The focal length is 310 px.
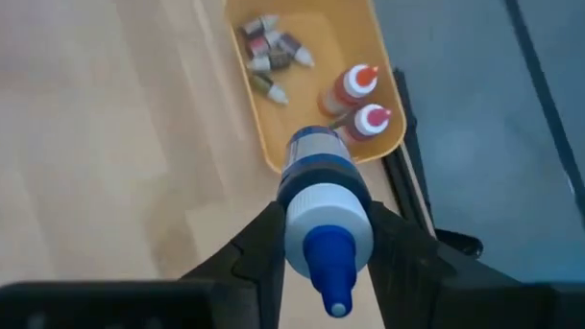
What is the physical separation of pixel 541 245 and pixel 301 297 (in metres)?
1.572

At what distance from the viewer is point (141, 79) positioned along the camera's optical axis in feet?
1.117

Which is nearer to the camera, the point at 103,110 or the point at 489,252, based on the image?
the point at 103,110

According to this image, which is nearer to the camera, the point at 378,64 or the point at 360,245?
the point at 360,245

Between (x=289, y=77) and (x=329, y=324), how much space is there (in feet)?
0.968

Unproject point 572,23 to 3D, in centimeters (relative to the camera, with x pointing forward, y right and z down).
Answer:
(153.5, 136.2, -68.7)

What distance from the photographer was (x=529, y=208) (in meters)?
1.430

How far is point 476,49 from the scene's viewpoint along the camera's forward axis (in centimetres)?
142.8

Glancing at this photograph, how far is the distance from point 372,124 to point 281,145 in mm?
118

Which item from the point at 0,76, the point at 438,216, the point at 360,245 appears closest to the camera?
the point at 360,245

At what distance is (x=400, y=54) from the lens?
1.351 m

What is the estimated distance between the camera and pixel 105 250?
326 mm

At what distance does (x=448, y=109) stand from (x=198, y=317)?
60.50 inches

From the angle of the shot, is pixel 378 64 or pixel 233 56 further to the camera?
pixel 233 56

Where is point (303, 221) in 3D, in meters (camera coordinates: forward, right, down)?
(0.092, 0.003, 0.017)

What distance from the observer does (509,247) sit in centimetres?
139.9

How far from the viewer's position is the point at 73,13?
1.085 feet

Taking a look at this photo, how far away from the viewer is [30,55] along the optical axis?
0.321 metres

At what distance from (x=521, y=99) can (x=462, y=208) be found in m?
0.601

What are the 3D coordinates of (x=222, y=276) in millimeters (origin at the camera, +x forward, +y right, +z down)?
(60, -14, 22)

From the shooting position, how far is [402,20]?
1.362 m

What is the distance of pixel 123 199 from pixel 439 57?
56.67 inches

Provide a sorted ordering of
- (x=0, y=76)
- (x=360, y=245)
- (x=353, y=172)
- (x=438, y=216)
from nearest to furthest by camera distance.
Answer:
1. (x=360, y=245)
2. (x=353, y=172)
3. (x=0, y=76)
4. (x=438, y=216)
